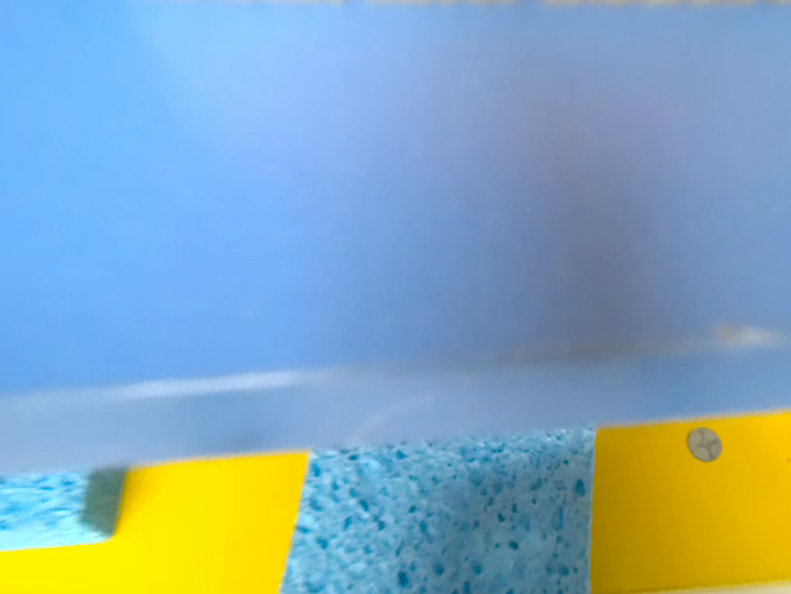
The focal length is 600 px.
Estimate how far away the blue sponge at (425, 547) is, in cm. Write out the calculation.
Physical span ≈ 7.4 cm
Opposite edges: (293, 540), (589, 557)
Span in pixels = √((589 - 293)² + (557 - 540)²) = 296 px
Depth = focal length × physical span / span in pixels = 600 × 7.4 / 296 = 15.0 cm
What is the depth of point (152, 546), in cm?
16.3
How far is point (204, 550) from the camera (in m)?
0.162
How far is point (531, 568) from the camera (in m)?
0.149
